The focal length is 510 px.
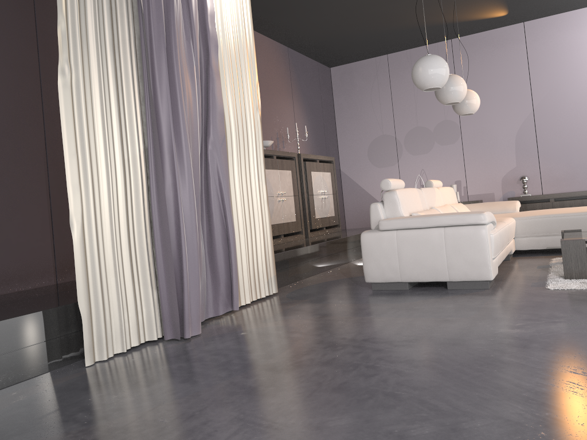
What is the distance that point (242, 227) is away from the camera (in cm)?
375

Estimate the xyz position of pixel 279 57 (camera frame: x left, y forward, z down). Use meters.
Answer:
(0.19, 7.02, -1.90)

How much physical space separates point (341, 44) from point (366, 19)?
0.97 metres

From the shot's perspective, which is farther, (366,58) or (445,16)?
(366,58)

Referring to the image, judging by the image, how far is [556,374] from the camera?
5.91 ft

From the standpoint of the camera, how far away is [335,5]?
5926 millimetres

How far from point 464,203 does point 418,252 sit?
151 inches

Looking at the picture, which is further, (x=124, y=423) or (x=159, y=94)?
(x=159, y=94)

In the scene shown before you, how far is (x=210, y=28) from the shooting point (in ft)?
11.1

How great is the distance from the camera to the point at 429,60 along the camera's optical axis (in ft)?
13.5

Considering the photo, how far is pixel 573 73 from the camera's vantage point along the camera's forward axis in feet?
22.6

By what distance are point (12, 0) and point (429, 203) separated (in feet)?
12.3

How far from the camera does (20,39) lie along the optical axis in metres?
3.61

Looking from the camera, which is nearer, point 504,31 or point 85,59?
point 85,59

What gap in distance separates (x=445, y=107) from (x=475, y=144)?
72cm

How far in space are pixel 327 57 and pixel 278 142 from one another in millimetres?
2022

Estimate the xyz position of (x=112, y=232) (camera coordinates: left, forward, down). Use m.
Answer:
(0.96, 2.68, 0.20)

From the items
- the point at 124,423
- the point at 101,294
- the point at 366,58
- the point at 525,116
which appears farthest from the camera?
the point at 366,58

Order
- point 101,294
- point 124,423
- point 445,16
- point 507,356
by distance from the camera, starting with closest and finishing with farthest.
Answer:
point 124,423, point 507,356, point 101,294, point 445,16

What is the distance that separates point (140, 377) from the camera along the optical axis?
224cm

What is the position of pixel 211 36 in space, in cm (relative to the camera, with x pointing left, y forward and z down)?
(55, 340, -106)

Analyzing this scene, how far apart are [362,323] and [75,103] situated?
1.93m

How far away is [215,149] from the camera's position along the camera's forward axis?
3348mm
